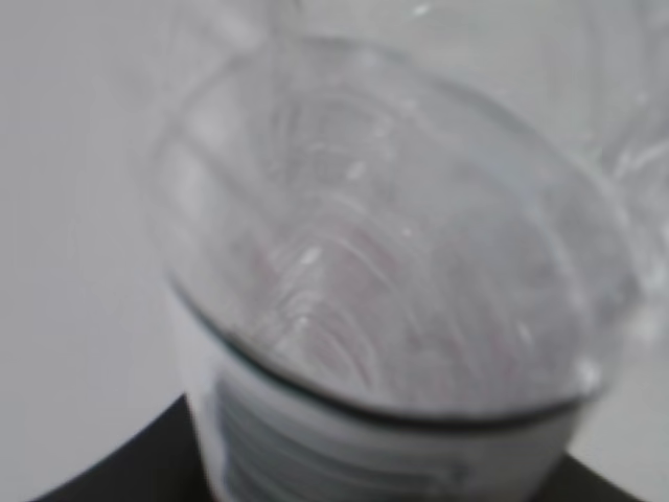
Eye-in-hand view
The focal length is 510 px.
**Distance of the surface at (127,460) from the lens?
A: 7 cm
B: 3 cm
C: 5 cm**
A: 7 cm

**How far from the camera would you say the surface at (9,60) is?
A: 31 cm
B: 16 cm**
A: 31 cm

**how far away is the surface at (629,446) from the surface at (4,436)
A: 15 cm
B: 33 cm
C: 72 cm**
B: 33 cm

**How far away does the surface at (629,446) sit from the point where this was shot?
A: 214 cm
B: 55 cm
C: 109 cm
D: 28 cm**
D: 28 cm

